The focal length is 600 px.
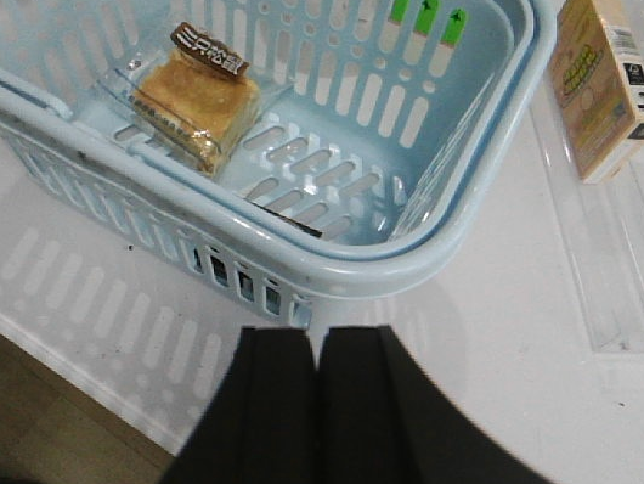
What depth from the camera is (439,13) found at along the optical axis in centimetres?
36.2

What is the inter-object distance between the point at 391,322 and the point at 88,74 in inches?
11.49

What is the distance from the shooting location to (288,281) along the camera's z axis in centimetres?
24.8

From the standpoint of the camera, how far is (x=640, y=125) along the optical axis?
43.4 cm

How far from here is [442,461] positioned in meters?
0.07

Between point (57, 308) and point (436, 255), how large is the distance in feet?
0.91

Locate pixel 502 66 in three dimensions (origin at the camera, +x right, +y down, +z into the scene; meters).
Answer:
(0.097, -0.095, 0.322)

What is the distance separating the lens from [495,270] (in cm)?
45.9

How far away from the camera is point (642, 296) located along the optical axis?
0.47 m

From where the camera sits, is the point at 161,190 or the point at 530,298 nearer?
the point at 161,190

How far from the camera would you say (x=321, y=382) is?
0.327 feet

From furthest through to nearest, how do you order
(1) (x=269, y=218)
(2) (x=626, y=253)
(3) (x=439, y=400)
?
(2) (x=626, y=253) > (1) (x=269, y=218) > (3) (x=439, y=400)

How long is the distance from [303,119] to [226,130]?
84 mm

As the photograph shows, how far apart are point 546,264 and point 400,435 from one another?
16.42 inches

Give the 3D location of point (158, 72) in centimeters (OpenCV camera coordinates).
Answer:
(-12.0, -12.4, 43.1)

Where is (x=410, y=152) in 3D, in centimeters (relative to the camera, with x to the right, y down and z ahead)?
(6.8, -6.9, 46.3)

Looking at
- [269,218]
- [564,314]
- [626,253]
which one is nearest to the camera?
[269,218]

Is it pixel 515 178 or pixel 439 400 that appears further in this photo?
pixel 515 178

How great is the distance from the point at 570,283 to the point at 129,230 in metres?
0.33

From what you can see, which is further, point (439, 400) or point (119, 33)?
point (119, 33)

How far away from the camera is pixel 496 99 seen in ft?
0.95

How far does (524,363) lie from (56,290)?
12.87 inches

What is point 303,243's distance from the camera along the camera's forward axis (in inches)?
9.42
